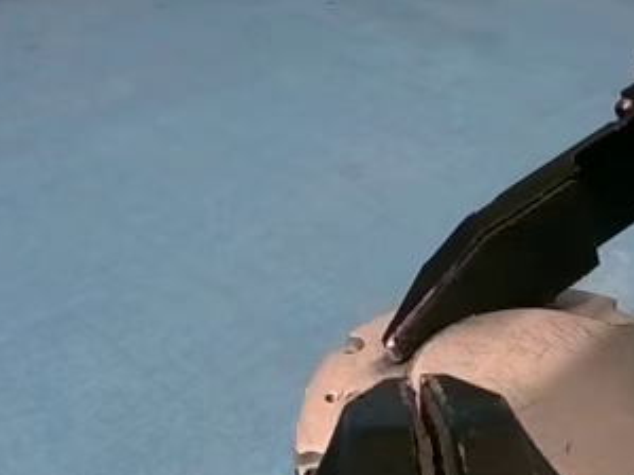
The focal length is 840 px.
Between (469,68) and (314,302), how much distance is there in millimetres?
189

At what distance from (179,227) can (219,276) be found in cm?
3.1

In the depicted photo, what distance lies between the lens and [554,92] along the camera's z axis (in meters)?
0.370

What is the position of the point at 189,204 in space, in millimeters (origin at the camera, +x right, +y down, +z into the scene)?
(-43, -11, 286)

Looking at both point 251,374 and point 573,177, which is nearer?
point 573,177

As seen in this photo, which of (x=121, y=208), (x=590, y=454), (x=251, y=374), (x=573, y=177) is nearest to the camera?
(x=590, y=454)

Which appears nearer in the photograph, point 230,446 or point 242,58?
point 230,446

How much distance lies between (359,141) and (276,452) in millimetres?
160

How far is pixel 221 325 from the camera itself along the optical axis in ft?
0.769

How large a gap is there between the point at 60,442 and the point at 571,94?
27.0 centimetres

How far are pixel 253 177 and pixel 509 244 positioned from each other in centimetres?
15.2

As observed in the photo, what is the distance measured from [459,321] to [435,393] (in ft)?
0.251

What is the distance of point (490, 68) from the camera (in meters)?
0.390

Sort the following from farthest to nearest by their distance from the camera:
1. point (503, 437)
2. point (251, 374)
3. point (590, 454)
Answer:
point (251, 374) > point (590, 454) > point (503, 437)

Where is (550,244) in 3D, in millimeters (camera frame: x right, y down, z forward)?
(47, 2, 168)

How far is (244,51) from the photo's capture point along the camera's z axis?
1.312 feet

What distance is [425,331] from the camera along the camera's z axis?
0.538ft

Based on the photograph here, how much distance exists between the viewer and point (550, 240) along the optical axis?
6.62 inches

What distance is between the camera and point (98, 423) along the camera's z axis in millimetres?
204

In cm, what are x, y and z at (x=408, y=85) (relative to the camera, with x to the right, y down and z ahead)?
(4.0, -6.6, 37.1)

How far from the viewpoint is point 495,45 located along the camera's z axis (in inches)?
16.30

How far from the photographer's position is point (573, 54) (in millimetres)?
408
